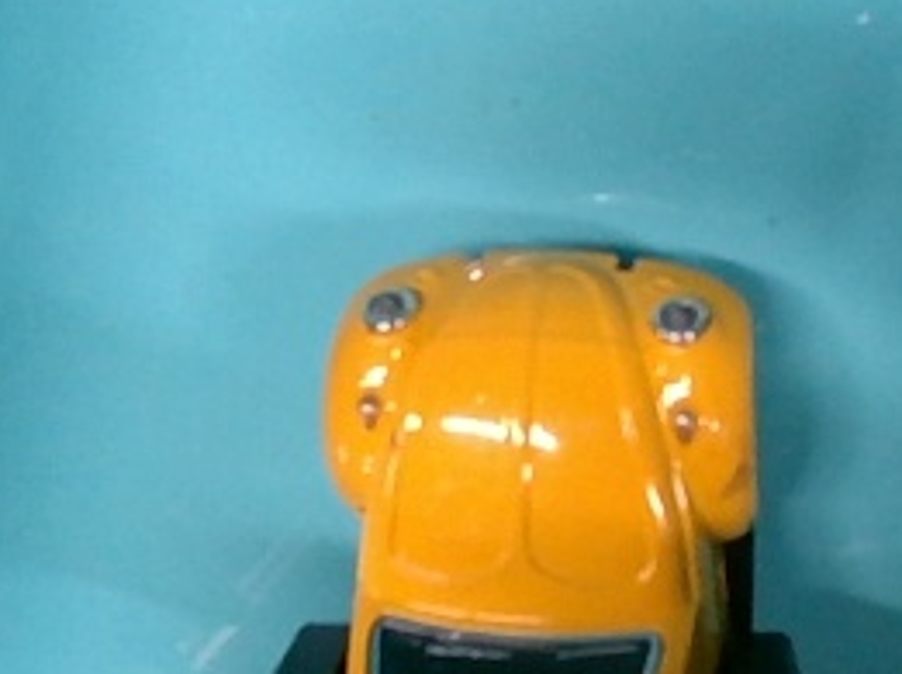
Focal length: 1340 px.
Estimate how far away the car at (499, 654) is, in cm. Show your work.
Physical size ≈ 3.9 cm
Endpoints: (350, 654), (724, 654)
Size in the image = 724 - 350 = 374 px
Distance from the camera = focal length × physical size / size in the image = 1340 × 3.9 / 374 = 14.0 cm
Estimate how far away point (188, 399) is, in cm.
18.2
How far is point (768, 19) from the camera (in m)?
0.15
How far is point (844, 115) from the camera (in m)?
0.15
